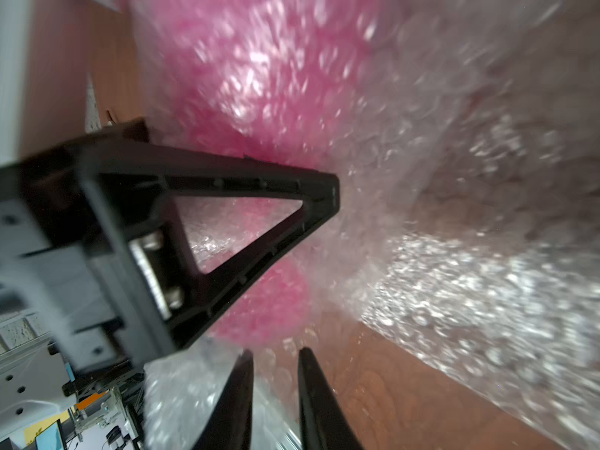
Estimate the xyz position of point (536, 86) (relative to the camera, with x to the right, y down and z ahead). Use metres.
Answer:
(0.075, -0.042, 0.087)

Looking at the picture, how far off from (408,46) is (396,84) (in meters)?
0.013

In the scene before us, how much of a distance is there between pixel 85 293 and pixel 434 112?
0.461 ft

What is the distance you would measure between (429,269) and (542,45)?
85 millimetres

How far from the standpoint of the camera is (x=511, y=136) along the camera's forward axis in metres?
0.095

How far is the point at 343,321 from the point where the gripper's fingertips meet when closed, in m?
0.086

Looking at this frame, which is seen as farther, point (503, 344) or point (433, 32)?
point (503, 344)

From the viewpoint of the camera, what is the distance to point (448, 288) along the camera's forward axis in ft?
0.410

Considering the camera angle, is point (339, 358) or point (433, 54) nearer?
point (433, 54)

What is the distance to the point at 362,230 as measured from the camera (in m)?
0.142

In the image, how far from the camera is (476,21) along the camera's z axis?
0.090 m

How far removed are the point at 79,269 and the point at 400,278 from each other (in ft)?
0.451

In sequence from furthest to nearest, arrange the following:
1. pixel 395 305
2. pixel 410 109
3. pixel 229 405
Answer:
pixel 395 305, pixel 410 109, pixel 229 405

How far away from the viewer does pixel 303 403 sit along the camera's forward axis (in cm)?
8.3

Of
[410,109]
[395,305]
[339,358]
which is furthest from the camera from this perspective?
[339,358]

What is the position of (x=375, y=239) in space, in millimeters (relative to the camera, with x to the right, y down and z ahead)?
(40, 7, 139)

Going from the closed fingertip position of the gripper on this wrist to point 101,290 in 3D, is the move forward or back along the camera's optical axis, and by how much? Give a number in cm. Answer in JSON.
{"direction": "back", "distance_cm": 2.0}

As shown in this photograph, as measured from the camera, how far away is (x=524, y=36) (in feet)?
0.279

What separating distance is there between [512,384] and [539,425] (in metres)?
0.018

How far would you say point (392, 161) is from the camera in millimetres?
120

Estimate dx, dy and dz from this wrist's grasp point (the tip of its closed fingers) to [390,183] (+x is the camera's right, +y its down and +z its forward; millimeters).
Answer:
(50, -68, 29)

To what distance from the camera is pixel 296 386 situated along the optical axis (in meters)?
0.236

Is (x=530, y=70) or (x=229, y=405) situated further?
(x=530, y=70)

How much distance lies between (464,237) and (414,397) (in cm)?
10.1

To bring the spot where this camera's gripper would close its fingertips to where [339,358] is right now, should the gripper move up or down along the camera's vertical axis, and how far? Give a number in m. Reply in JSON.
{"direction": "down", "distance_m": 0.041}

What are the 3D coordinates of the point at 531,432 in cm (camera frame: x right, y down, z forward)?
(10.3, 8.7, 12.4)

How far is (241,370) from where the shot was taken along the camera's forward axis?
0.264 feet
